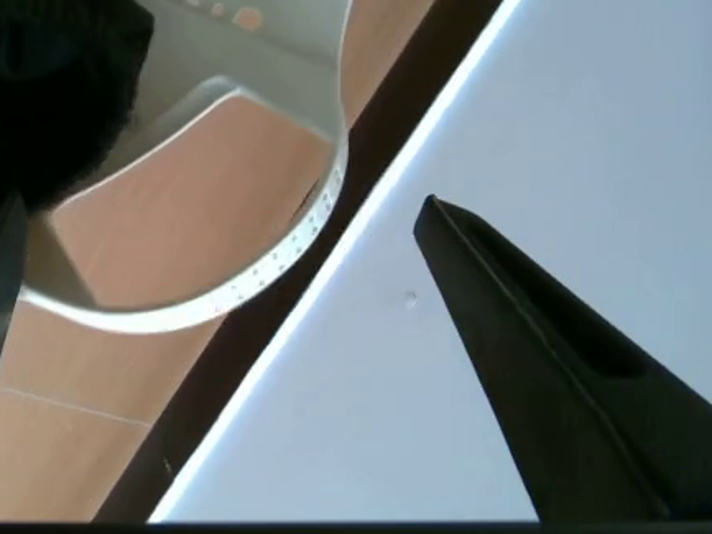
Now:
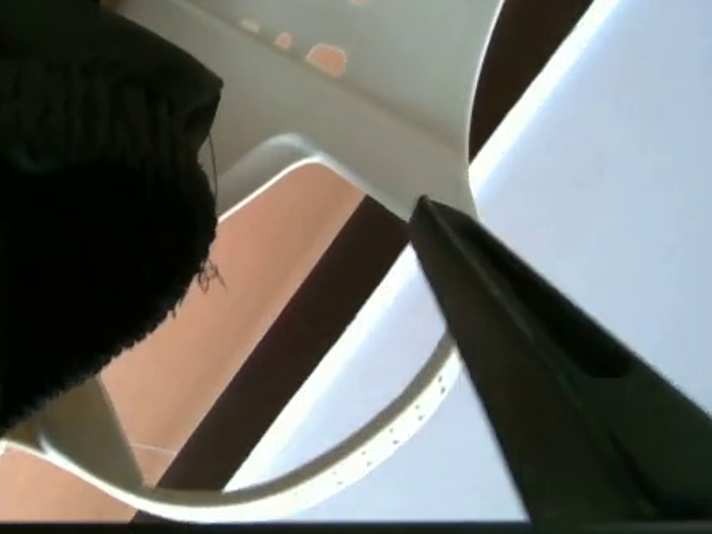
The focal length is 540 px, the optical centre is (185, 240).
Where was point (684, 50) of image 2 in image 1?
[577, 39]
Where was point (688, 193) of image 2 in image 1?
[580, 157]
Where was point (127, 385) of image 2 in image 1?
[102, 359]
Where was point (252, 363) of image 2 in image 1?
[219, 339]
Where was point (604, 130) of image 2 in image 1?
[516, 109]
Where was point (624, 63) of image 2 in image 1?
[531, 52]
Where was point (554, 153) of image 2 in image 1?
[477, 132]
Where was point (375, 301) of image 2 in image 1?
[328, 272]
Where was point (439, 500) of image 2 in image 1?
[384, 439]
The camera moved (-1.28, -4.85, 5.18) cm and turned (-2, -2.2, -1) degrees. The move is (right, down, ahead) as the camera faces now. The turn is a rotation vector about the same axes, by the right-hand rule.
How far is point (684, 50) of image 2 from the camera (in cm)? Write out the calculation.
In image 1: (577, 39)
Lens distortion: small
With the camera's turn undone = (577, 39) rotated by (2, 2.2, 1) degrees = (619, 18)
Parallax in x = 619 - 684 = -65 px
Pixels from centre = 619 - 185 = 434 px
Depth = (focal length × move right - pixels from centre × move ahead) / parallax = (540 × (-1.28) - 434 × 5.18) / (-65) = (-691.2 - 2248.12) / (-65) = -2939.32 / (-65) = 45.2 cm
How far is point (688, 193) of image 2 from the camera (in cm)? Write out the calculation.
In image 1: (580, 157)
Lens distortion: small
With the camera's turn undone = (580, 157) rotated by (2, 2.2, 1) degrees = (617, 142)
Parallax in x = 617 - 688 = -71 px
Pixels from centre = 617 - 185 = 432 px
Depth = (focal length × move right - pixels from centre × move ahead) / parallax = (540 × (-1.28) - 432 × 5.18) / (-71) = (-691.2 - 2237.76) / (-71) = -2928.96 / (-71) = 41.3 cm
